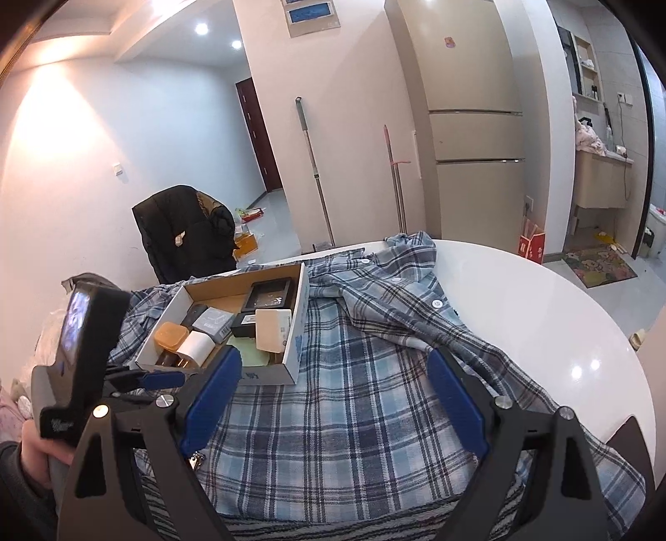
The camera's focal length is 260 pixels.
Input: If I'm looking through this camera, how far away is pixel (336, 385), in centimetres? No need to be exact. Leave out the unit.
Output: 25
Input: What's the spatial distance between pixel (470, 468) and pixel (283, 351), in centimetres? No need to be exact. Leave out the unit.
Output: 22
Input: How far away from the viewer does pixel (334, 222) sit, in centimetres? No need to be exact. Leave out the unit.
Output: 180
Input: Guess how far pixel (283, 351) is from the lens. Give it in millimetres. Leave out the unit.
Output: 270
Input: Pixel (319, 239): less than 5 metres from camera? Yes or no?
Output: Yes.
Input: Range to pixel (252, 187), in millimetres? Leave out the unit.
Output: 3869
